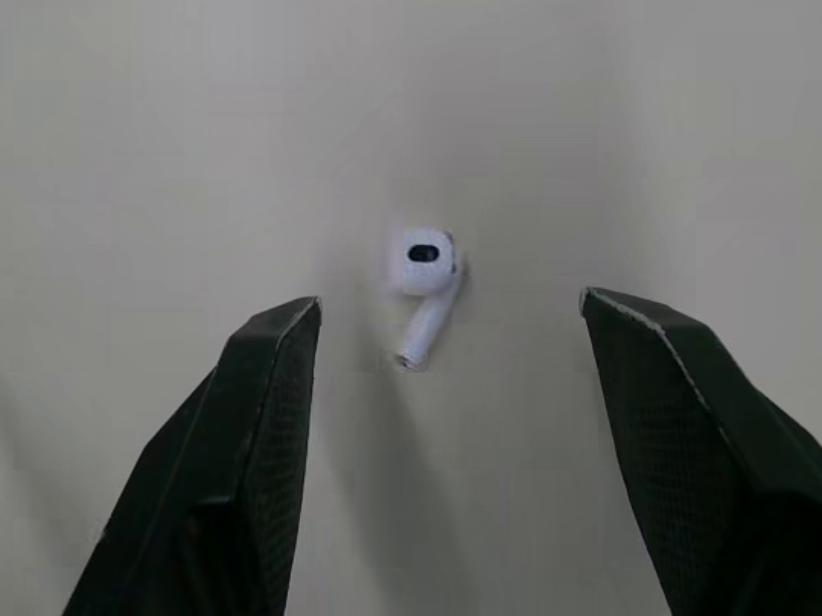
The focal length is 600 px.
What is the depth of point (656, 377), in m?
0.07
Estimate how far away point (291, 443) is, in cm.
7.8
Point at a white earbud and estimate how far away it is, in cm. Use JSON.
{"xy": [425, 265], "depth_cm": 12.8}
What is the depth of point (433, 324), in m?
0.13
